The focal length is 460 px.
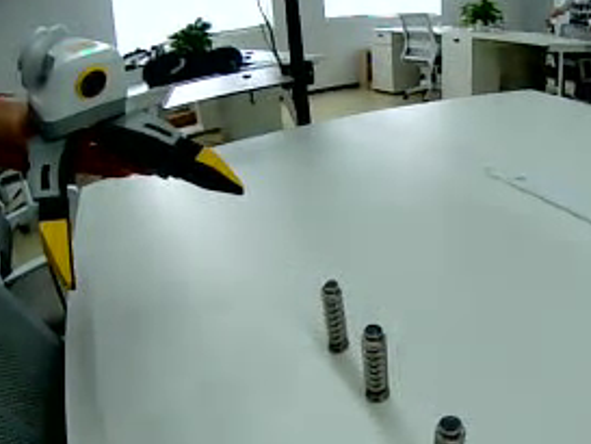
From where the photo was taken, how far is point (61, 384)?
14.20 inches

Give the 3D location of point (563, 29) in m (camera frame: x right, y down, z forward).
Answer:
(2.469, -1.932, 3.565)

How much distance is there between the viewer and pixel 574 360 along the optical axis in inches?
10.97

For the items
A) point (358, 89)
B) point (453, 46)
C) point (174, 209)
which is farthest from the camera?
point (358, 89)

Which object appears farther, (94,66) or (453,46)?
(453,46)

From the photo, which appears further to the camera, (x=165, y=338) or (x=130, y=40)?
(x=130, y=40)

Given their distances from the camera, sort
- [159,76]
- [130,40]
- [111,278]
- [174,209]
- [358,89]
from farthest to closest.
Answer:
[358,89] → [130,40] → [159,76] → [174,209] → [111,278]

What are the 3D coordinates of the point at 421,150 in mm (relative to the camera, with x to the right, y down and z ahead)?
(206, -121, 735)

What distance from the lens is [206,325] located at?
389 mm

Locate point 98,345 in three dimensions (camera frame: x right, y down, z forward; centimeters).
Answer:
(-18.3, 10.7, 38.0)

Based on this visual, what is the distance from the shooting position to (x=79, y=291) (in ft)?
1.552

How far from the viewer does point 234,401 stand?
0.999 ft

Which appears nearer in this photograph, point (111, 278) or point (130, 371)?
point (130, 371)

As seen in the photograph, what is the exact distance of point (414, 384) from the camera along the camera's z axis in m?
0.293

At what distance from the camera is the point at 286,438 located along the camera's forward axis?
269 millimetres

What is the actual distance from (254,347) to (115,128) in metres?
0.208

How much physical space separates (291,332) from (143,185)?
497 mm

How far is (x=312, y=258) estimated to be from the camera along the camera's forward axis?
18.29 inches

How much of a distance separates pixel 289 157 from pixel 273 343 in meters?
0.471

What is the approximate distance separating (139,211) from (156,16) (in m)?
4.158

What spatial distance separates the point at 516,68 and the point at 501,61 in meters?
0.200

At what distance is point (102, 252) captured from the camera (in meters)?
0.550

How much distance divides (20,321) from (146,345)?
0.127 meters
